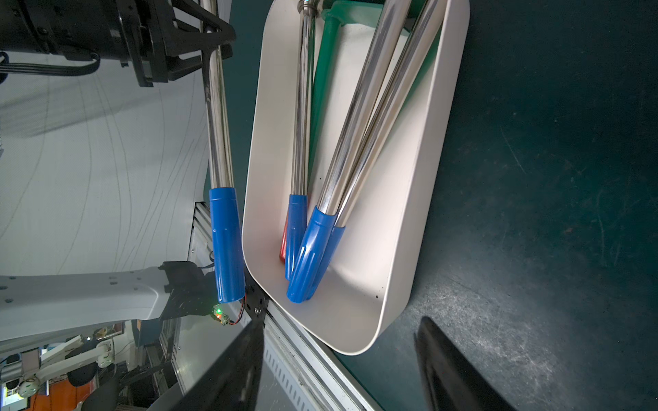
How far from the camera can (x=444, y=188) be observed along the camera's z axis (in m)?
0.241

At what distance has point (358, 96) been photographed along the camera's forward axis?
218 mm

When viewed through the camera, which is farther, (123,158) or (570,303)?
(123,158)

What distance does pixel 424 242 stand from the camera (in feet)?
0.828

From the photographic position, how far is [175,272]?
0.376m

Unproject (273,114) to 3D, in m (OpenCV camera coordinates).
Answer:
(-0.088, -0.116, 0.331)

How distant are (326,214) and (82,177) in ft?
1.860

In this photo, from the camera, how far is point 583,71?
6.96 inches

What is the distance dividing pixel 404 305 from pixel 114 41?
361mm

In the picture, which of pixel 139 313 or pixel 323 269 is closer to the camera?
pixel 323 269

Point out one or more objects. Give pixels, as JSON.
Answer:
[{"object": "cream box", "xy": [419, 199]}]

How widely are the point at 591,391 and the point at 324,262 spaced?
24.2 cm

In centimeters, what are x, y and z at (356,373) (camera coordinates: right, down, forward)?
(2.9, 21.5, 30.8)

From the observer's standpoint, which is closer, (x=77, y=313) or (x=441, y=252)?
(x=441, y=252)

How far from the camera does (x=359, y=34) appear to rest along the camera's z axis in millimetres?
304

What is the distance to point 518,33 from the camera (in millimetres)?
203

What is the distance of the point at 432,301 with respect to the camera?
0.246 metres

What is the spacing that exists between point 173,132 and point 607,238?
72.8cm
